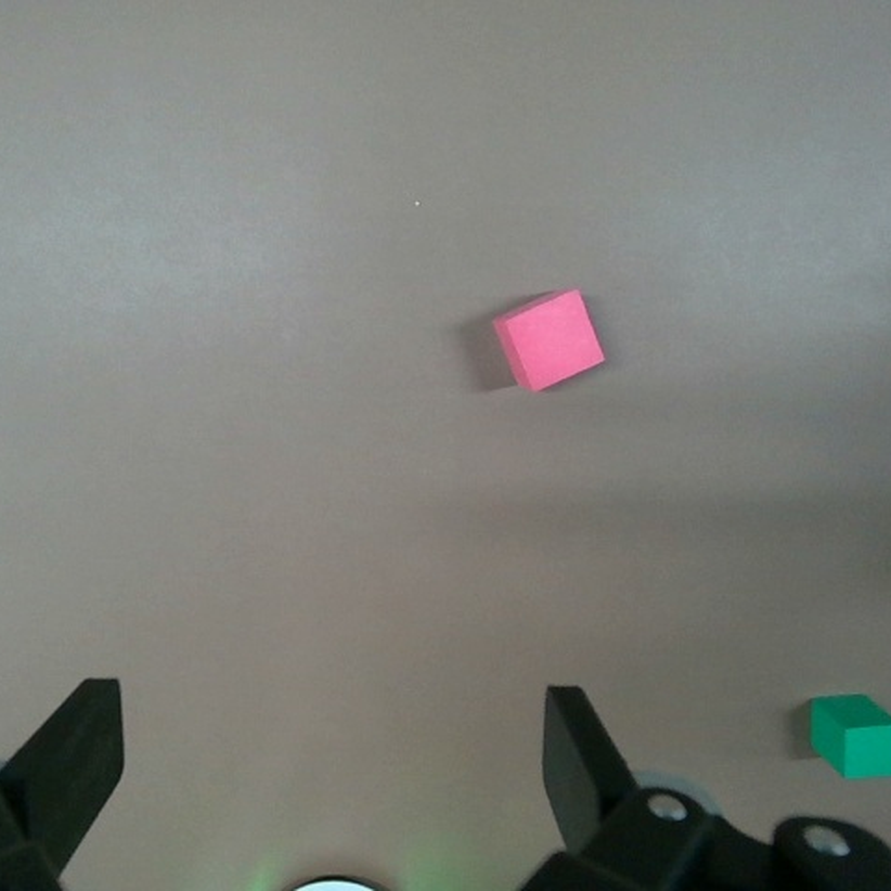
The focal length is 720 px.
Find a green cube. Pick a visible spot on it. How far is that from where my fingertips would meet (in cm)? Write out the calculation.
Where the fingertips would meet: at (333, 725), depth ≈ 16.4 cm
Green cube: at (858, 734), depth ≈ 61.7 cm
Forward = object depth − fingertip depth = 61.7 − 16.4 = 45.3 cm
Right of the fingertips ≈ 42.6 cm
Down from the fingertips ≈ 18.1 cm
Distance = √(forward² + right² + down²) = √(45.3² + 42.6² + 18.1²) = 64.8 cm
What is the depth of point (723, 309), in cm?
59.7
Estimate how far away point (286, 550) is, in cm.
63.8
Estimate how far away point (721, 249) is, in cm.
58.7
